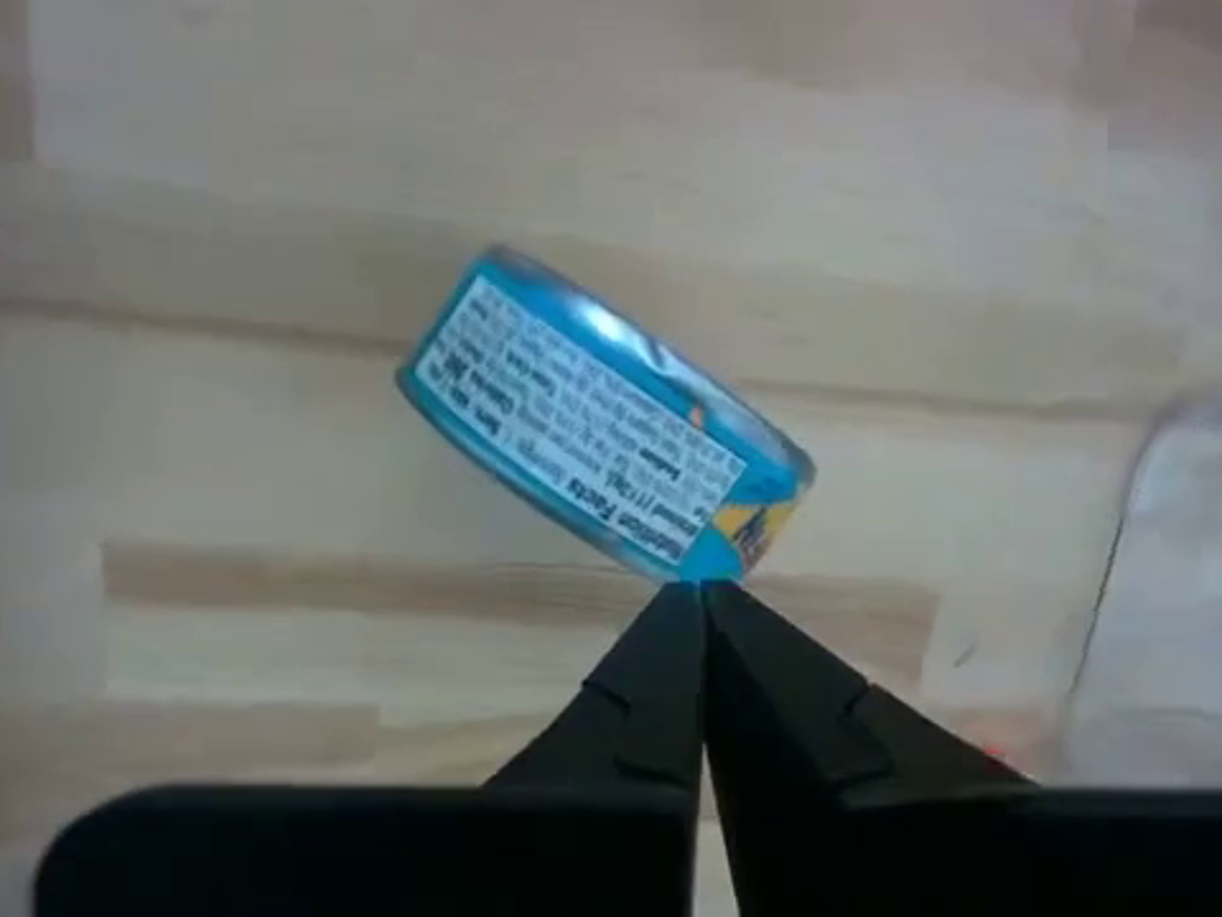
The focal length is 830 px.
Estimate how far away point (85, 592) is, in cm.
20.6
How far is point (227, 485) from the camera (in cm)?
20.6
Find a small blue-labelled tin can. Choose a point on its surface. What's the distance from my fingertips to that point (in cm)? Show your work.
Where the fingertips would meet: at (701, 610), depth ≈ 11.0 cm
Small blue-labelled tin can: at (607, 434), depth ≈ 13.4 cm
Ahead = object depth − fingertip depth = 13.4 − 11.0 = 2.4 cm
Right of the fingertips ≈ -1.3 cm
Down from the fingertips ≈ -2.4 cm
Straight-line distance = √(ahead² + right² + down²) = √(2.4² + (-1.3)² + (-2.4)²) = 3.6 cm
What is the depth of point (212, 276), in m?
0.192
